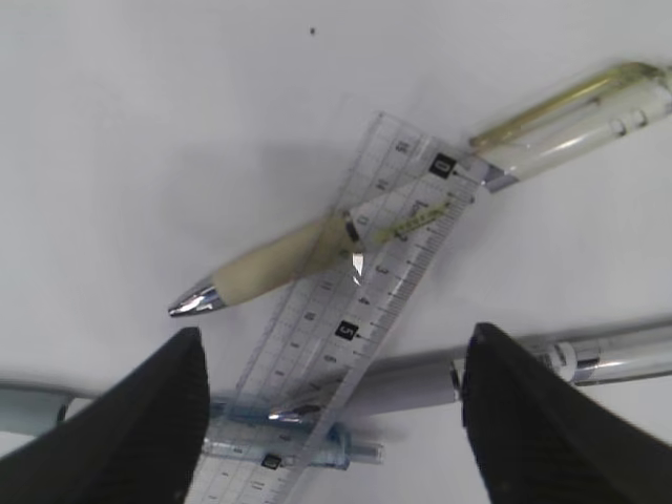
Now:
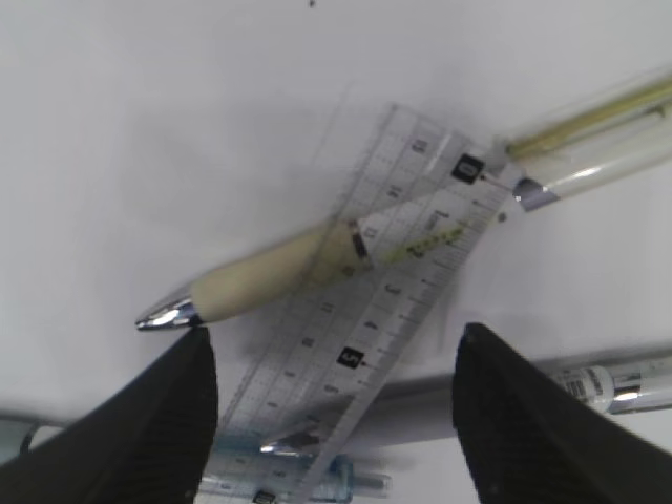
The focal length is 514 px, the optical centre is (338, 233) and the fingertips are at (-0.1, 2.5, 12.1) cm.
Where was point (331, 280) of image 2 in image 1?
[330, 262]
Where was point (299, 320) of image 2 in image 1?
[302, 297]
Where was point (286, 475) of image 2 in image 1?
[290, 439]
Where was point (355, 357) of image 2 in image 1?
[350, 330]
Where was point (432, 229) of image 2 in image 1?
[414, 216]
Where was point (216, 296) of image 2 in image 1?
[234, 282]
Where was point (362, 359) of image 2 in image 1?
[357, 332]
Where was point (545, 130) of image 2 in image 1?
[502, 124]
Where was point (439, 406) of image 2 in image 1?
[431, 377]
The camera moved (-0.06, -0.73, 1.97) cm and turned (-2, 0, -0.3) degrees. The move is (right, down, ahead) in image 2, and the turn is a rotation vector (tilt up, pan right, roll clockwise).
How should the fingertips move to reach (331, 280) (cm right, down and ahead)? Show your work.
In image 1: (330, 262)
Lens distortion: small
Corrected for the turn = (330, 262) rotated by (2, 0, 0.3) degrees = (330, 244)
Shift in y = 244 − 280 = -36 px
Pixels from centre = 244 − 233 = 11 px
Depth = (focal length × move down − pixels from centre × move ahead) ÷ shift = (514 × (-0.73) − 11 × 1.97) ÷ (-36) = (-375.22 − 21.67) ÷ (-36) = -396.89 ÷ (-36) = 11.0 cm
Right of the camera = (x − centre x) × depth ÷ focal length = (331 − 338) × 11.0 ÷ 514 = -0.1 cm
Down from the camera = (y − centre y) × depth ÷ focal length = (280 − 233) × 11.0 ÷ 514 = 1.0 cm
From the fingertips = (right, down, depth) − fingertips = (-0.1, 1.0, 11.0) − (-0.1, 2.5, 12.1) = (0.0, -1.5, -1.1) cm
Between the fingers? no
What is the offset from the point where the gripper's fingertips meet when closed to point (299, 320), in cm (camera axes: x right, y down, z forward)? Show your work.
In image 1: (302, 297)
Lens distortion: small
Corrected for the turn = (302, 297) rotated by (2, 0, 0.3) degrees = (302, 279)
Shift in y = 279 − 320 = -41 px
Pixels from centre = 279 − 233 = 46 px
Depth = (focal length × move down − pixels from centre × move ahead) ÷ shift = (514 × (-0.73) − 46 × 1.97) ÷ (-41) = (-375.22 − 90.62) ÷ (-41) = -465.84 ÷ (-41) = 11.4 cm
Right of the camera = (x − centre x) × depth ÷ focal length = (299 − 338) × 11.4 ÷ 514 = -0.9 cm
Down from the camera = (y − centre y) × depth ÷ focal length = (320 − 233) × 11.4 ÷ 514 = 1.9 cm
From the fingertips = (right, down, depth) − fingertips = (-0.9, 1.9, 11.4) − (-0.1, 2.5, 12.1) = (-0.8, -0.6, -0.7) cm
Between the fingers? yes
